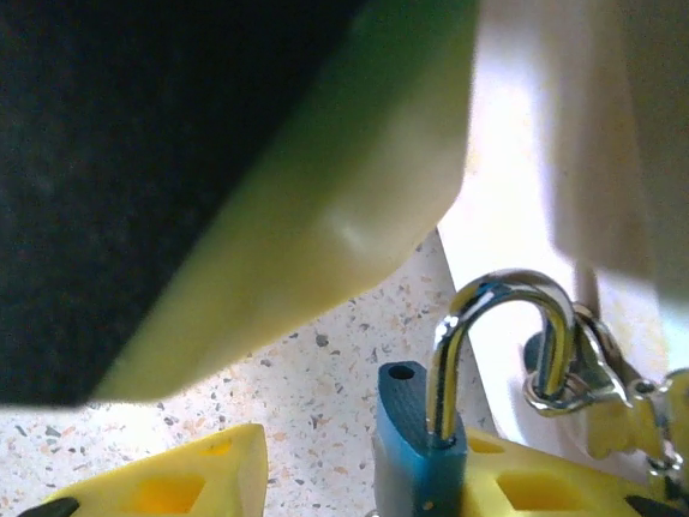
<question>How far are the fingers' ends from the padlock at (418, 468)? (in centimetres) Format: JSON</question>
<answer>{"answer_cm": 3.4}</answer>
